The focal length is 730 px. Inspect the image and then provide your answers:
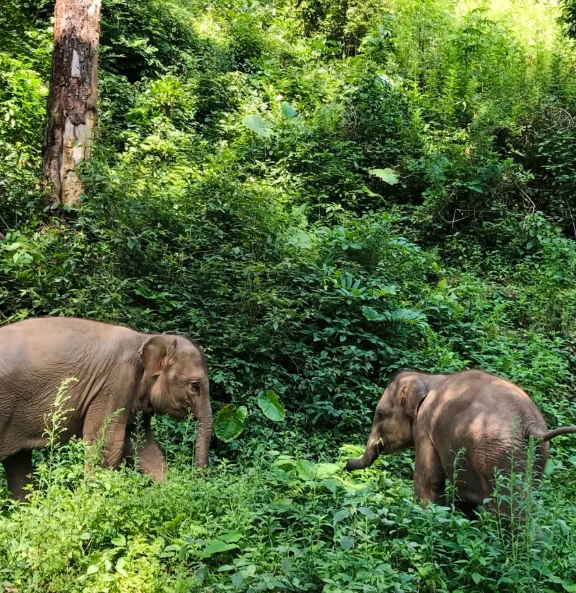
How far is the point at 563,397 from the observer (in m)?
8.35

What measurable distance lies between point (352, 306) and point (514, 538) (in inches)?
175

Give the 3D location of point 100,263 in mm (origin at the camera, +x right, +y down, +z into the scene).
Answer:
(-2047, -361, 8032)

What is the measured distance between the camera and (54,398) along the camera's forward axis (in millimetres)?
5355

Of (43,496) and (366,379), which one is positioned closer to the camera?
(43,496)

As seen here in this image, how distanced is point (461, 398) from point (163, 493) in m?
2.23

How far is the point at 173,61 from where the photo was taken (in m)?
14.8

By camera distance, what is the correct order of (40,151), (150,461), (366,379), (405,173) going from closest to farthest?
(150,461) < (366,379) < (40,151) < (405,173)

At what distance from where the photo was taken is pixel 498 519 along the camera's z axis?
430 cm

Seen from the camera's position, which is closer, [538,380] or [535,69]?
[538,380]

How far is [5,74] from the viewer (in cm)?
1105

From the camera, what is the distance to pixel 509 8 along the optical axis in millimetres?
18165

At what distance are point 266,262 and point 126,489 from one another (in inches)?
166

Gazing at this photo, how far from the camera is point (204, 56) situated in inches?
587

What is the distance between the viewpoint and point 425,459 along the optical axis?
221 inches

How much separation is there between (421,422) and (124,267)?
12.8 feet

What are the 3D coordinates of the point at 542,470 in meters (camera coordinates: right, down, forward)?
(1.75, 1.20, 5.06)

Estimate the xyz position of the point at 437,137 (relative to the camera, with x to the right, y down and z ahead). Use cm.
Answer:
(269, -286, 1318)

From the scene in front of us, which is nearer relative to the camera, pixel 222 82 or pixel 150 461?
pixel 150 461

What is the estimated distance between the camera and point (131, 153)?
10900 millimetres

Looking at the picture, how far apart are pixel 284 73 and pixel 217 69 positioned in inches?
53.4

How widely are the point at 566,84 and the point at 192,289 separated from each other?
914cm

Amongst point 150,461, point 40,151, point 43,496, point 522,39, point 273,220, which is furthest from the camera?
point 522,39
